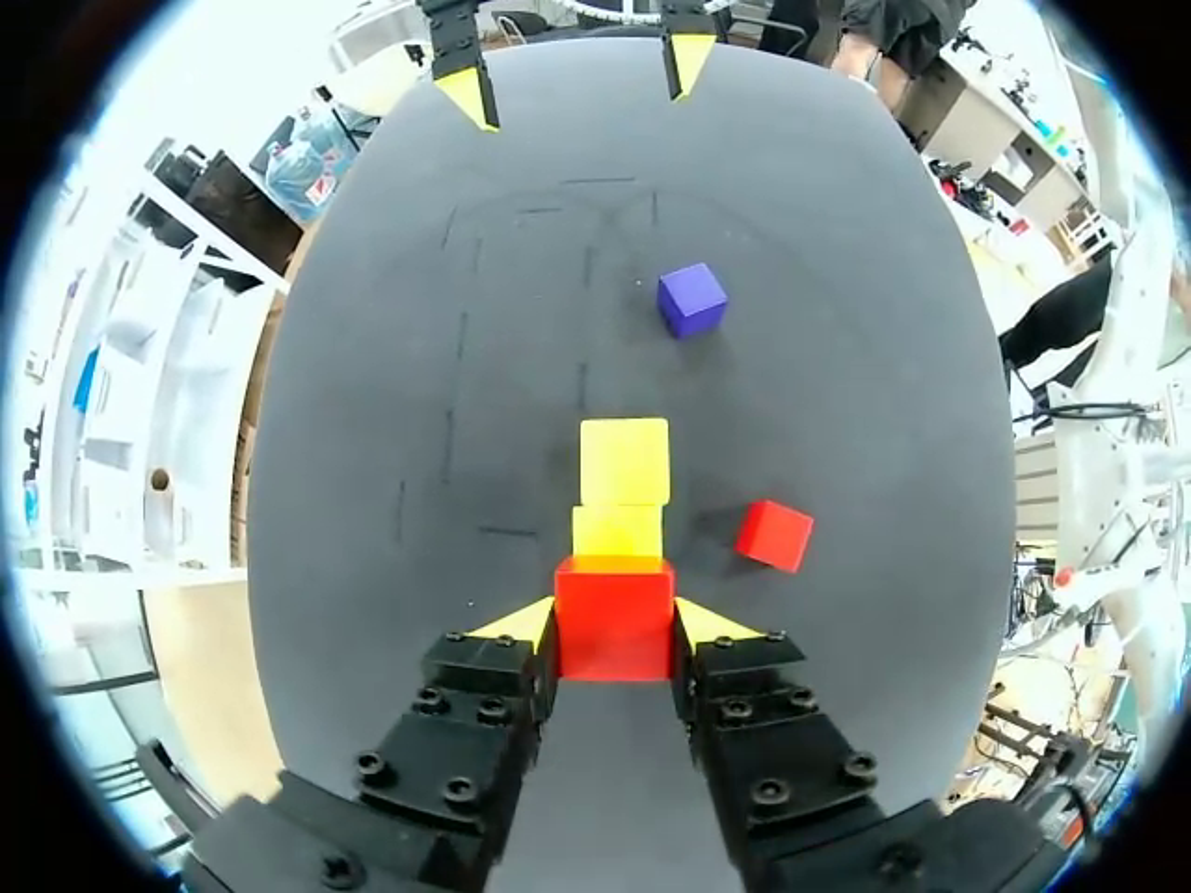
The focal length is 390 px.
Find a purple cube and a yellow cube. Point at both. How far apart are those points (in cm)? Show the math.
Purple cube: at (693, 302), depth: about 20.8 cm
Yellow cube: at (622, 451), depth: about 13.7 cm
Difference in the image plane: about 9.5 cm
Depth difference = 20.8 - 13.7 = 7.1 cm
Straight-line distance = sqrt(difference in the image plane^2 + depth difference^2) = sqrt(9.5^2 + 7.1^2) = 11.9 cm
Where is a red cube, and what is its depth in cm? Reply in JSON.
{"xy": [775, 531], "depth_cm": 18.8}
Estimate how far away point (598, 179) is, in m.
0.259
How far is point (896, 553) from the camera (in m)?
0.209
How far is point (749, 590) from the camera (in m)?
0.213
